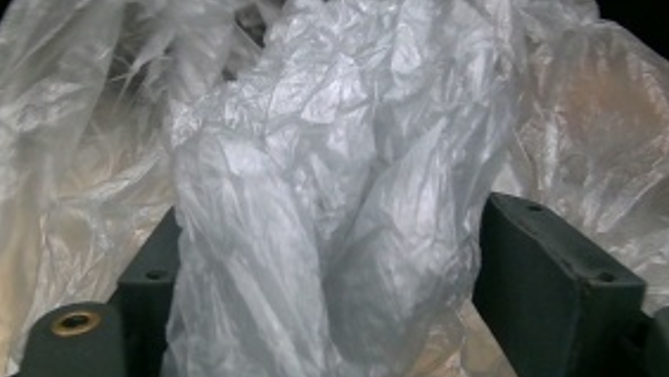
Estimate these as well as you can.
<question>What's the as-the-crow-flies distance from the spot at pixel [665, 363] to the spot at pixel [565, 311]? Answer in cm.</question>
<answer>1.5</answer>
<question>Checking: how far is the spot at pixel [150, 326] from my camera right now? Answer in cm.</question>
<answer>7.3</answer>
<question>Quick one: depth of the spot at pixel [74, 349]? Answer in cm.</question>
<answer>6.2</answer>
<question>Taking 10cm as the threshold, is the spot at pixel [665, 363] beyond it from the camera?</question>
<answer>No</answer>
